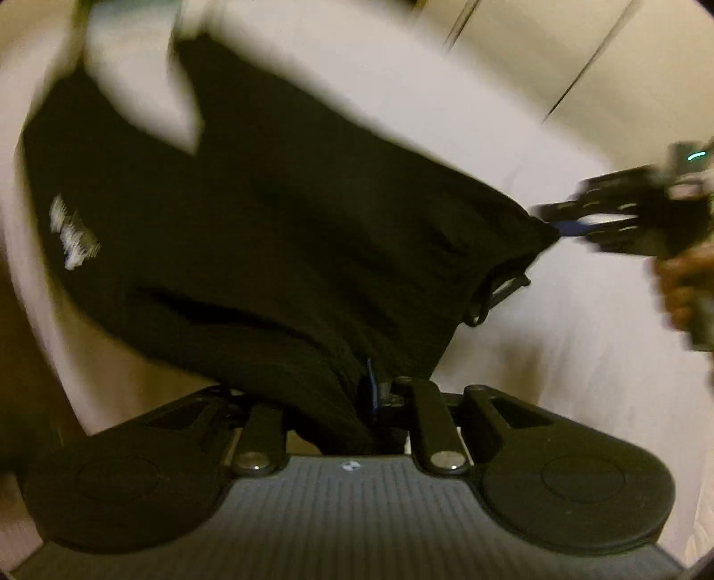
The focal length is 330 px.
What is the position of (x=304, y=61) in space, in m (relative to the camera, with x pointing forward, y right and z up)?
(0.556, -0.096, 0.449)

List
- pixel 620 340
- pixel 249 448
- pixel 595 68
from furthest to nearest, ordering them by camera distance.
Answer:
1. pixel 595 68
2. pixel 620 340
3. pixel 249 448

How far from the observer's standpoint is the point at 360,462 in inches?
2.42

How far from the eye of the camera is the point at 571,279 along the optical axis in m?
0.392

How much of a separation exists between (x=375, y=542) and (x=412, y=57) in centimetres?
94.0

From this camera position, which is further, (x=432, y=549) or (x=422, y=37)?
(x=422, y=37)

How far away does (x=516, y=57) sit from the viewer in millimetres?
1483

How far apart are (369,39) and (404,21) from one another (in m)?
0.381

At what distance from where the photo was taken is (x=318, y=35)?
62.7cm

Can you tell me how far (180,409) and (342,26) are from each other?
0.949m

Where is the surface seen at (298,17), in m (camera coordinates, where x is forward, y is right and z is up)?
(0.642, -0.136, 0.687)

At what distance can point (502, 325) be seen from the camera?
1.216ft

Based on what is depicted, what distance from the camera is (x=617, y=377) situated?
1.155ft

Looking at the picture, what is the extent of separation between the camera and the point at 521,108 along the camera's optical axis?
78.2cm

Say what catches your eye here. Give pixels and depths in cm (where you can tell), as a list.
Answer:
- white sheet (446, 112): 60.6 cm
- black drawstring (500, 295)
- white logo (74, 234)

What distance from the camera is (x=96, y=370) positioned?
0.719 ft

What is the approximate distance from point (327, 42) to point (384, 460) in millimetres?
817

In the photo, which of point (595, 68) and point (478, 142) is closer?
point (478, 142)
